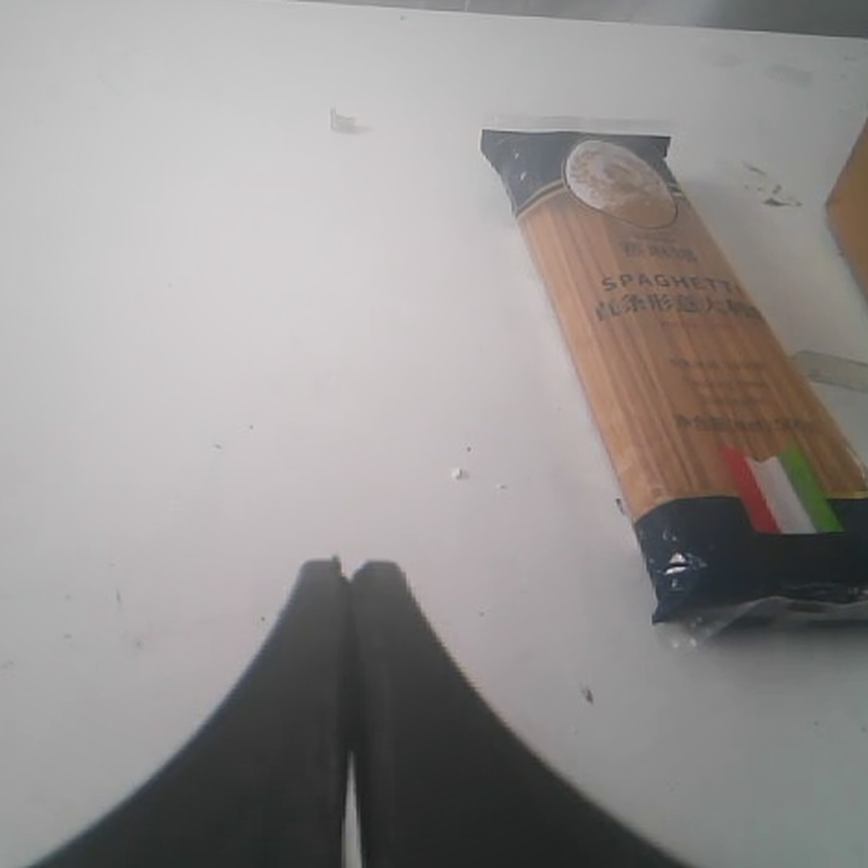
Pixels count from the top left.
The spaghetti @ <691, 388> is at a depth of 35.2 cm.
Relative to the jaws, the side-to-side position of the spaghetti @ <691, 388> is 13.4 cm to the right.
